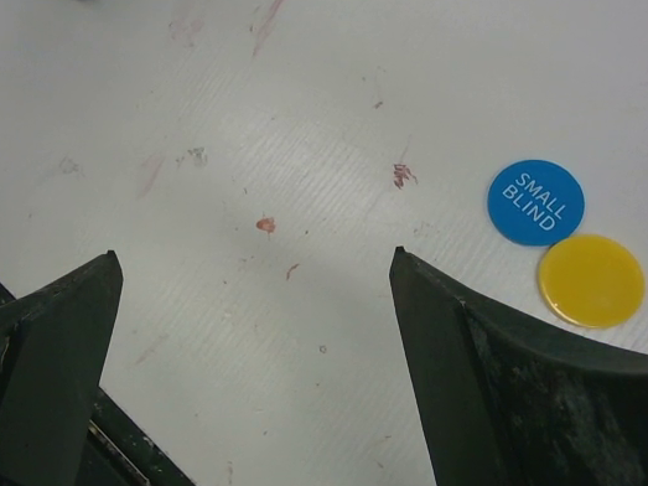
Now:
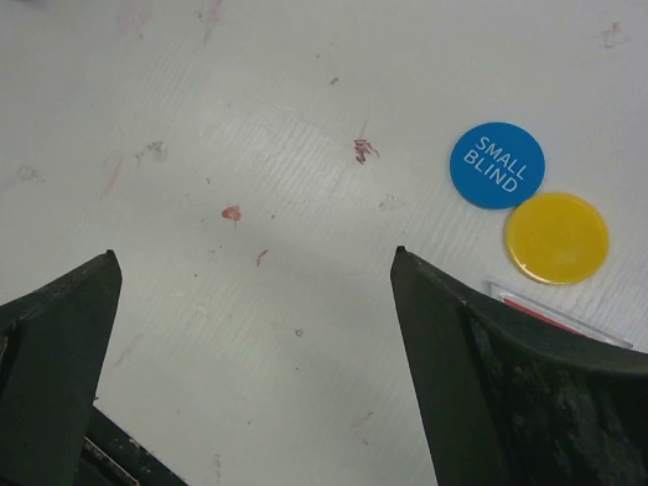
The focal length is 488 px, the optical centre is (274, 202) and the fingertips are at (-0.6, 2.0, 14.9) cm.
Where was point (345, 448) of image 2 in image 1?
[358, 468]
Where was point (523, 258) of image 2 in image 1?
[555, 297]
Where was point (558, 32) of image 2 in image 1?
[607, 77]
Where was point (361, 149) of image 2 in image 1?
[399, 174]
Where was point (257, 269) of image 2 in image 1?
[286, 282]
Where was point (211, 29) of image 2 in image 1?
[261, 42]
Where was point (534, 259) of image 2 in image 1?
[566, 299]
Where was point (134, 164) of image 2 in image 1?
[174, 167]
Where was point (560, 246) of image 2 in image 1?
[594, 289]
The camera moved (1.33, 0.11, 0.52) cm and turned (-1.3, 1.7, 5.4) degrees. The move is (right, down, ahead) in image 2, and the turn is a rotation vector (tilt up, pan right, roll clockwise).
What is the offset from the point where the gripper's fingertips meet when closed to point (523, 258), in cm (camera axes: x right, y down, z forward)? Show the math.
Same point in image 1: (555, 297)
Lens distortion: small
Corrected for the turn = (555, 297) rotated by (1.3, -1.7, -5.4) degrees = (542, 258)
Disparity in x = 542 - 523 = 19 px
Pixels from centre = 542 - 274 = 268 px
Depth = (focal length * move right - pixels from centre * move ahead) / disparity = (488 * 1.33 - 268 * 0.52) / 19 = (649.04 - 139.36) / 19 = 509.68 / 19 = 26.8 cm
Right of the camera = (x - centre x) * depth / focal length = (523 - 274) * 26.8 / 488 = 13.7 cm
Down from the camera = (y - centre y) * depth / focal length = (258 - 202) * 26.8 / 488 = 3.1 cm
Offset = (right, down, depth) - fingertips = (13.7, 3.1, 26.8) - (-0.6, 2.0, 14.9) = (14.3, 1.1, 11.9) cm
Between the fingers? no
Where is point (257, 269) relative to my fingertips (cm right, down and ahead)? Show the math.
Same point in image 1: (286, 282)
Lens distortion: small
Corrected for the turn = (286, 282) rotated by (1.3, -1.7, -5.4) degrees = (278, 270)
Disparity in x = 278 - 257 = 21 px
Pixels from centre = 278 - 274 = 4 px
Depth = (focal length * move right - pixels from centre * move ahead) / disparity = (488 * 1.33 - 4 * 0.52) / 21 = (649.04 - 2.08) / 21 = 646.96 / 21 = 30.8 cm
Right of the camera = (x - centre x) * depth / focal length = (257 - 274) * 30.8 / 488 = -1.1 cm
Down from the camera = (y - centre y) * depth / focal length = (269 - 202) * 30.8 / 488 = 4.2 cm
Offset = (right, down, depth) - fingertips = (-1.1, 4.2, 30.8) - (-0.6, 2.0, 14.9) = (-0.5, 2.2, 15.9) cm
Between the fingers? no
